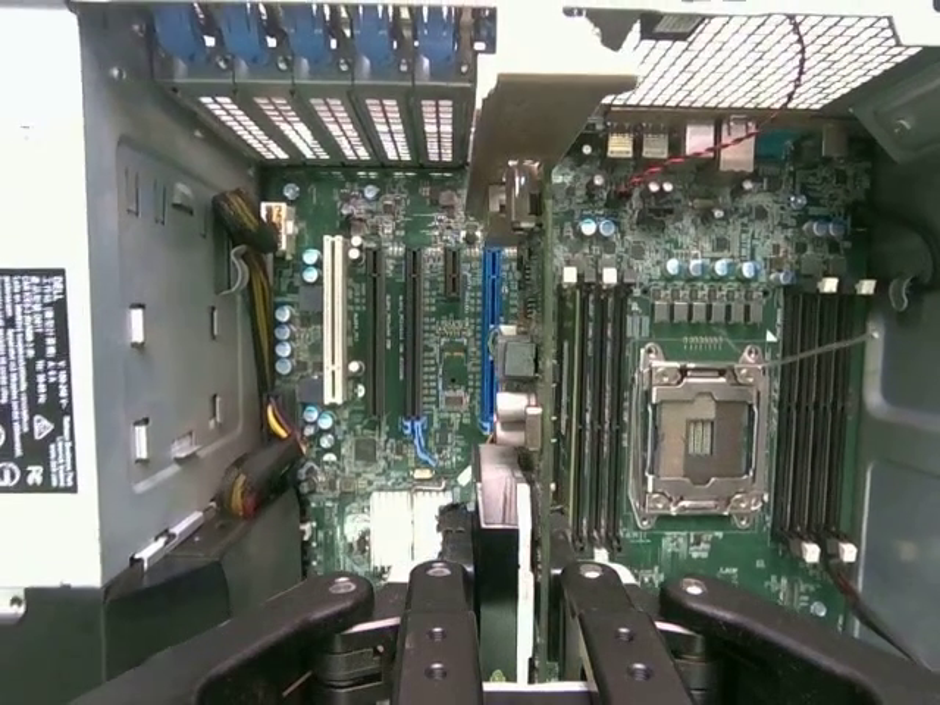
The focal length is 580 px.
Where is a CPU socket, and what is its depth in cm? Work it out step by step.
Location: (699, 411)
Edges: (698, 514), (700, 362)
Size in the image = sqrt((700 - 698)^2 + (514 - 362)^2) = 152 px
Real size: about 8.3 cm
Depth = focal length * real size / size in the image = 580 * 8.3 / 152 = 31.7 cm
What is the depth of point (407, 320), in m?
0.298
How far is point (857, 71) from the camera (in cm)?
22.6
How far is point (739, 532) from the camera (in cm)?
32.2
